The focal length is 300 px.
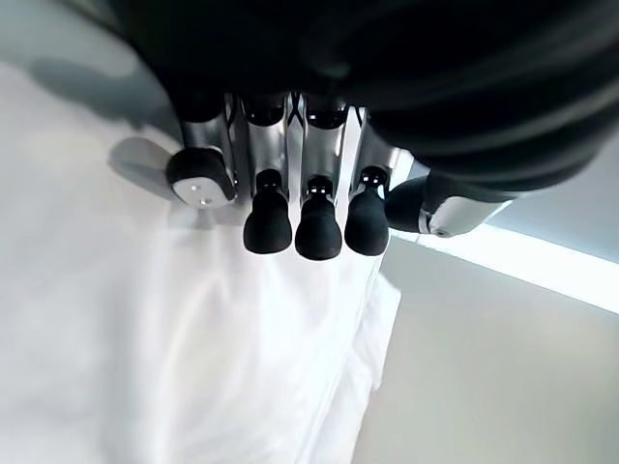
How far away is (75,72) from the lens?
0.08 meters

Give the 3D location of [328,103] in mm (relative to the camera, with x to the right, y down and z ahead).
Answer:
(4, -53, 110)

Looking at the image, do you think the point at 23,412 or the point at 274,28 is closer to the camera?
the point at 274,28

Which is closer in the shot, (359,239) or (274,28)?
(274,28)

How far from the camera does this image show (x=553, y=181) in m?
0.07

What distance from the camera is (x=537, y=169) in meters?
0.06

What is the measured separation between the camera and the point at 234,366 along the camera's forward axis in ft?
0.51

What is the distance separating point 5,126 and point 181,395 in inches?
4.31

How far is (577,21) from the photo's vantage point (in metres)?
0.04

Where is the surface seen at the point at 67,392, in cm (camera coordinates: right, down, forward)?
(-8.3, 4.8, 10.1)

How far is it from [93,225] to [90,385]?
5.7 cm

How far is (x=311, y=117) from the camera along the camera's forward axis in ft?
0.38

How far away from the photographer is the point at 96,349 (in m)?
0.11

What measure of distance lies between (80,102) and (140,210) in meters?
0.04

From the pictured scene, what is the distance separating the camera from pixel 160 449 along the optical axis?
0.14m

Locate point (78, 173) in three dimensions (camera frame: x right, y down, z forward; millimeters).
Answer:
(-69, -22, 89)

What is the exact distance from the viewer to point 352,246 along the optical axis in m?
0.12

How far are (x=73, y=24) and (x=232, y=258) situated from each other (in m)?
0.09

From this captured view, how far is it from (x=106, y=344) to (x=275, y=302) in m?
0.09

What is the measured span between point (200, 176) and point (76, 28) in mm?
46
